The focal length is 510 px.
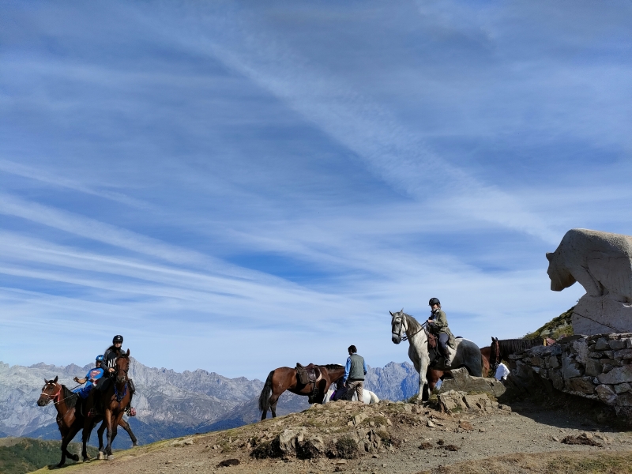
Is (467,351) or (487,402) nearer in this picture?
(487,402)

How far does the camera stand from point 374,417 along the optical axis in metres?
14.5

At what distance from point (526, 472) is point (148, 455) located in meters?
11.1

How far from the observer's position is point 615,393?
13.9 meters

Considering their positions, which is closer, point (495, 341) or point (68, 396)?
point (68, 396)

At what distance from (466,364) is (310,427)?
26.0ft

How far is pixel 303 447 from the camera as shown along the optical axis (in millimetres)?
13156

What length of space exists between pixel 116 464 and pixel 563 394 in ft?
45.1

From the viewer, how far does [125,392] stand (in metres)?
17.5

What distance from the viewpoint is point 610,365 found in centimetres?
1407

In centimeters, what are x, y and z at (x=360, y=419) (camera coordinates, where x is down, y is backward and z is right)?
(513, -1444, 125)

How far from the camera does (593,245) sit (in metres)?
15.9

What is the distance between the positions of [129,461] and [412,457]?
876cm

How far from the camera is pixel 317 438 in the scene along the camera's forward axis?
13.2 m

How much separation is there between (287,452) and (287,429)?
2.58 ft

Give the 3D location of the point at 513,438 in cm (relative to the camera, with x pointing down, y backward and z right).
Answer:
(512, -1305, 500)

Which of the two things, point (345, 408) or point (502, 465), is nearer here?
point (502, 465)

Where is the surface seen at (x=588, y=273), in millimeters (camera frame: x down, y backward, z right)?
(1156, -16203, 8591)

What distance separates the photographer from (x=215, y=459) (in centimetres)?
1414

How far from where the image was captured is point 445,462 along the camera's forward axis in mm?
11570

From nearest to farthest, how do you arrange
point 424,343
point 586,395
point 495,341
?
point 586,395
point 424,343
point 495,341

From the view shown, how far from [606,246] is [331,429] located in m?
9.83

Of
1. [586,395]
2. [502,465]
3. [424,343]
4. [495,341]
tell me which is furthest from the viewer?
[495,341]
